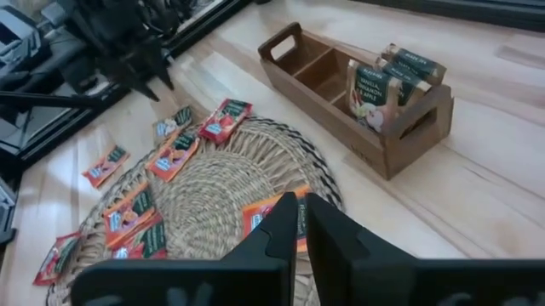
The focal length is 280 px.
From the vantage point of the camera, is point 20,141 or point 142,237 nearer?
point 142,237

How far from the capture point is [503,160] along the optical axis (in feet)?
0.739

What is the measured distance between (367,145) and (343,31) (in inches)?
10.56

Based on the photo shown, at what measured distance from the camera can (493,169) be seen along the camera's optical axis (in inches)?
8.82

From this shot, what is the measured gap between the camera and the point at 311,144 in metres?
0.316

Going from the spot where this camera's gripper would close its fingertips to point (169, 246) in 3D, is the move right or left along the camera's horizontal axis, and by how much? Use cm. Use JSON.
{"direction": "left", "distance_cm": 12.5}

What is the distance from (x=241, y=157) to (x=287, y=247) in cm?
28.9

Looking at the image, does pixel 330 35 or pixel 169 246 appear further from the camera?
pixel 330 35

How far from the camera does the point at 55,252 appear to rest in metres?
0.372

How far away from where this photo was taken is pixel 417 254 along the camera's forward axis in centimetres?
20.8

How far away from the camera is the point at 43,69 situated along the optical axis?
2.716ft

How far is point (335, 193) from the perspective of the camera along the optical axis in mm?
265

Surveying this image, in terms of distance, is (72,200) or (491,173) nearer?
(491,173)

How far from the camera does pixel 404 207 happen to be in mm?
234

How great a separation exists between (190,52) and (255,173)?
442 mm

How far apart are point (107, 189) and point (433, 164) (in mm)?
441

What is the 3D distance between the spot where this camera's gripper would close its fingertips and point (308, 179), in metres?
0.179

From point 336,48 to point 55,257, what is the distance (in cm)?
45.1

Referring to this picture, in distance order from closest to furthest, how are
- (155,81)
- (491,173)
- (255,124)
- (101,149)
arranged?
(491,173) → (255,124) → (101,149) → (155,81)

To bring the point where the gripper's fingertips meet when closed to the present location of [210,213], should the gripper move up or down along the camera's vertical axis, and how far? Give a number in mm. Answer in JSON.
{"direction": "down", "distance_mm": 48}

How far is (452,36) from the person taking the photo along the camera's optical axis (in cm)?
33.4

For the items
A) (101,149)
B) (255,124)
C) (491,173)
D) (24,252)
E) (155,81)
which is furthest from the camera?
(155,81)

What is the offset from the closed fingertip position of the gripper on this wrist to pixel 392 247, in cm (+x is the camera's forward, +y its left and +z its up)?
(-4.5, -1.7, -0.3)

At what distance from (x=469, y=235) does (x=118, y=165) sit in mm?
476

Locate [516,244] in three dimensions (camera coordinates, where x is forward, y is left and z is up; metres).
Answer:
(0.188, -0.166, -0.061)

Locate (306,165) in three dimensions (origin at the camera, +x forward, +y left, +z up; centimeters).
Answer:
(30.0, -3.6, -1.1)

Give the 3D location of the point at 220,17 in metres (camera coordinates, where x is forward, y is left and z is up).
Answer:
(0.659, 0.125, 0.328)
